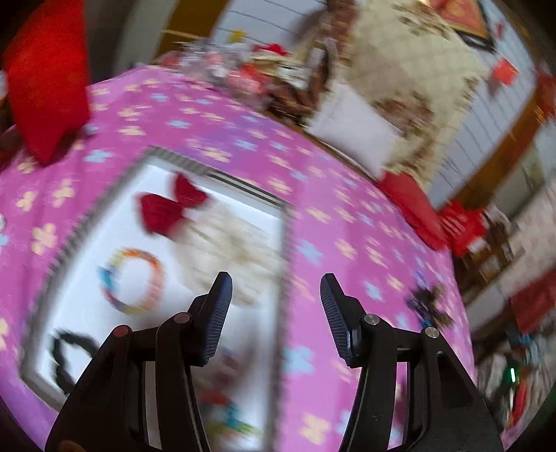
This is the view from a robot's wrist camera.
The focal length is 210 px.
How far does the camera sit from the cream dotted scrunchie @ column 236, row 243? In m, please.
0.234
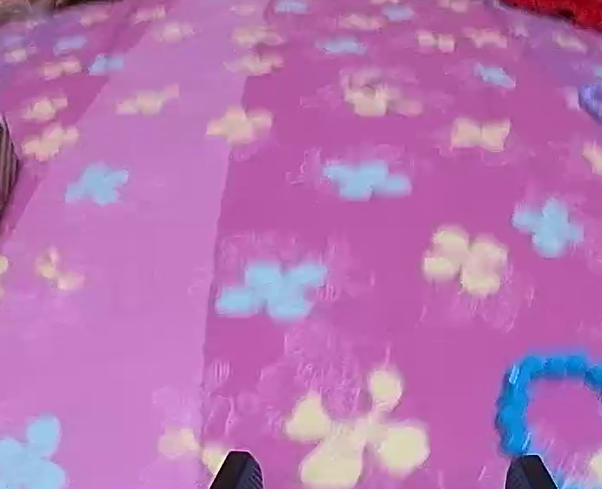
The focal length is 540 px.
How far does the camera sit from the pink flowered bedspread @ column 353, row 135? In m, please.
0.316
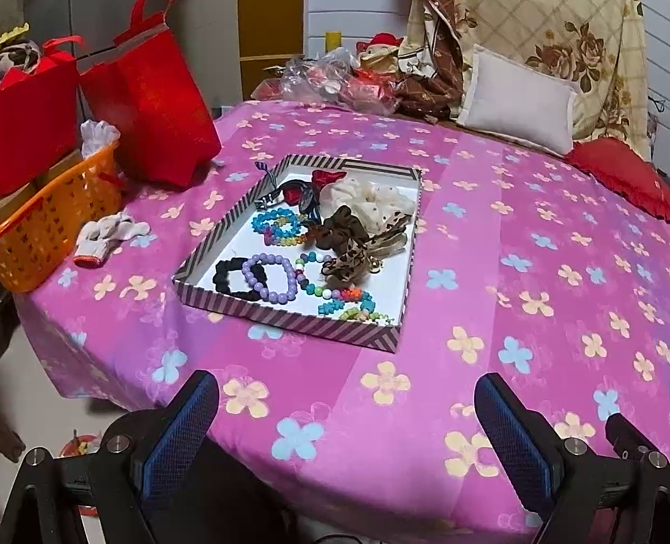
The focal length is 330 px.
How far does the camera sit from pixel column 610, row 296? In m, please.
0.339
